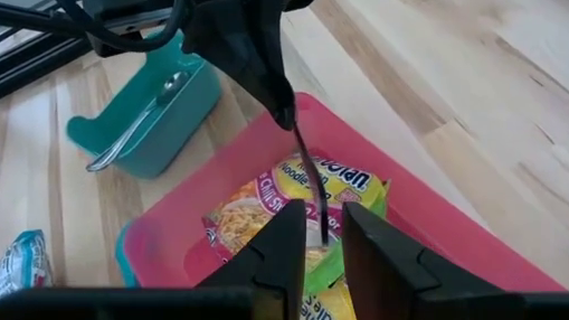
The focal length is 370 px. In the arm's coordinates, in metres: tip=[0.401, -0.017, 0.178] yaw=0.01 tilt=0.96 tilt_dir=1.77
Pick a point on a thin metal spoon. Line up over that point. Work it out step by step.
Thin metal spoon: at (103, 161)
Spot straight below the gripper: (374, 317)
Error right in the image ≈ -0.215 m
Error up in the image ≈ 0.125 m
Image right, in the arm's axes = (cos(yaw), sin(yaw)) = (cos(0.01), sin(0.01)) = (1.000, 0.010)
Image up, in the arm's axes = (-sin(yaw), cos(yaw)) = (-0.010, 1.000)
Move = error right × image right + error up × image up = -0.215 × (1.000, 0.010) + 0.125 × (-0.010, 1.000) = (-0.216, 0.123) m
Goal = tip + move = (0.401, -0.017) + (-0.216, 0.123) = (0.185, 0.106) m
Distance to move = √((-0.216)² + 0.123²) = 0.249 m
Lined up before the move (within 0.02 m)? 0.249 ≥ 0.02, so no
